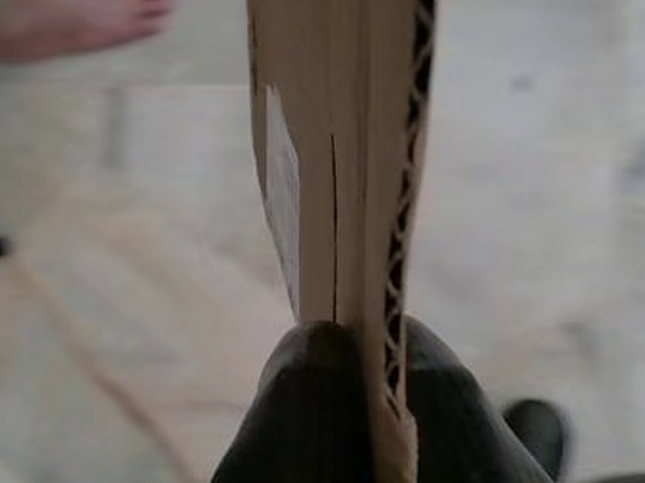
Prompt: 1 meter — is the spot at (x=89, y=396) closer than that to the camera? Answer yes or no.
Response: Yes

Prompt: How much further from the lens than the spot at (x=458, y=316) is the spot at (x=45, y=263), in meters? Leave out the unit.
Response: 0.121

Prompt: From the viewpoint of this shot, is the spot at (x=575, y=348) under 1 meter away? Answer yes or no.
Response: Yes

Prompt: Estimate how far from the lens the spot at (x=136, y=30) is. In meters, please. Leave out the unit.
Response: 0.794

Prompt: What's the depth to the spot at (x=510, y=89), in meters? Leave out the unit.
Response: 0.682

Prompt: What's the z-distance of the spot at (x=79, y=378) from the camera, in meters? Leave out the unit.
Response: 0.721

